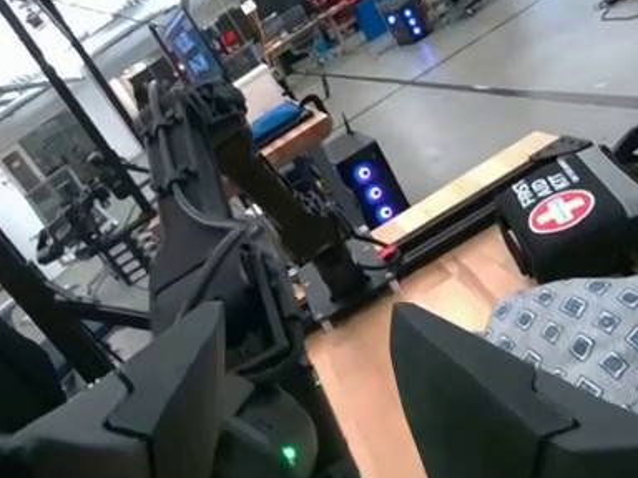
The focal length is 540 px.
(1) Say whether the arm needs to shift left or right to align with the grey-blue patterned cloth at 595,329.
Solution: right
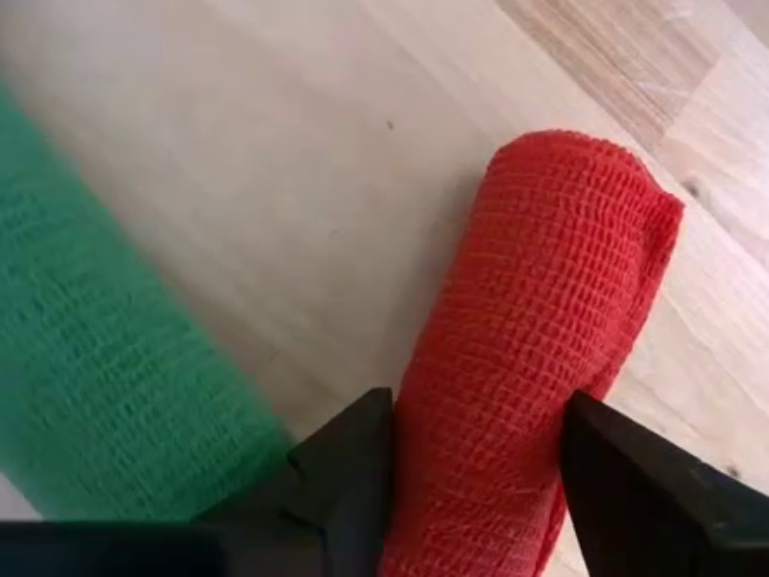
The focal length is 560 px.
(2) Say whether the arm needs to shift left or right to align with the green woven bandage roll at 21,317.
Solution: left
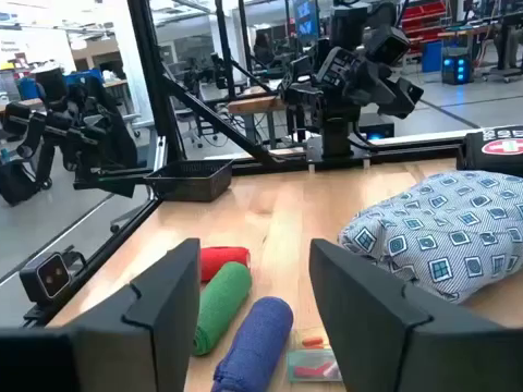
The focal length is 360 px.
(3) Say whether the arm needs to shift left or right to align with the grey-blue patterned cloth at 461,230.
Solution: right
